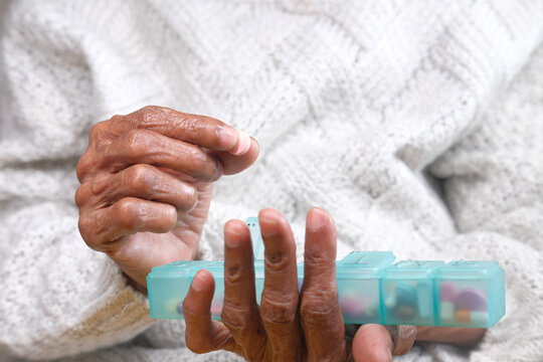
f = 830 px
farther one between the plastic pill box seen at column 364, row 290 and point column 152, row 242:
point column 152, row 242
farther one between point column 301, row 84 and point column 157, row 155:
point column 301, row 84
distance from camera to point column 100, row 218:
48.5 cm
straight-line distance point column 100, row 218 to the plastic pill box seen at column 364, row 290:
16.0 cm
straight-line distance point column 152, row 242 to point column 301, row 84:
18.7 cm
